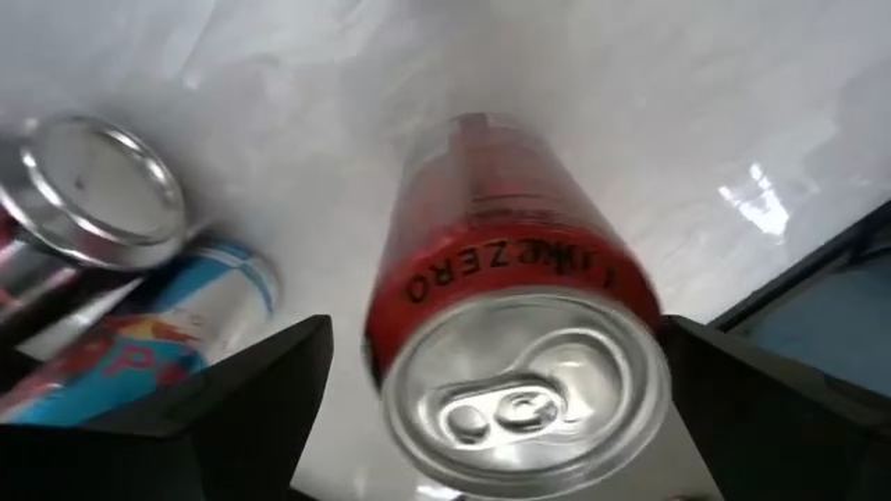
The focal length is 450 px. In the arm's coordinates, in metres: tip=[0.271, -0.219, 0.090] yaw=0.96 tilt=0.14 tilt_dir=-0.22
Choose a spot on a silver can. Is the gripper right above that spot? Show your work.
Silver can: at (526, 388)
Where the gripper would land: (491, 333)
Error right in the picture ≈ 0.003 m
Error up in the picture ≈ 0.008 m, ignoring height (the point only appears below the landing spot because of the viewpoint)
Picture right, in the arm's axes = (cos(yaw), sin(yaw)) = (cos(0.96), sin(0.96)) = (0.574, 0.819)
Picture up, in the arm's axes = (-sin(yaw), cos(yaw)) = (-0.819, 0.574)
Move = error right × picture right + error up × picture up = 0.003 × (0.574, 0.819) + 0.008 × (-0.819, 0.574) = (-0.005, 0.007) m
New position = tip + move = (0.271, -0.219) + (-0.005, 0.007) = (0.266, -0.212) m
Distance to move = √((-0.005)² + 0.007²) = 0.009 m
Lined up (within 0.02 m)? 0.009 < 0.02, so yes
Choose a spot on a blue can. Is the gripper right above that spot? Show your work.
Blue can: at (202, 304)
Where the gripper would land: (491, 333)
Error right in the picture ≈ -0.097 m
Error up in the picture ≈ -0.022 m, ignoring height (the point only appears above the landing spot because of the viewpoint)
Picture right, in the arm's axes = (cos(yaw), sin(yaw)) = (cos(0.96), sin(0.96)) = (0.574, 0.819)
Picture up, in the arm's axes = (-sin(yaw), cos(yaw)) = (-0.819, 0.574)
Move = error right × picture right + error up × picture up = -0.097 × (0.574, 0.819) + (-0.022) × (-0.819, 0.574) = (-0.038, -0.092) m
New position = tip + move = (0.271, -0.219) + (-0.038, -0.092) = (0.233, -0.311) m
Distance to move = √((-0.038)² + (-0.092)²) = 0.100 m
Lined up (within 0.02 m)? 0.100 ≥ 0.02, so no
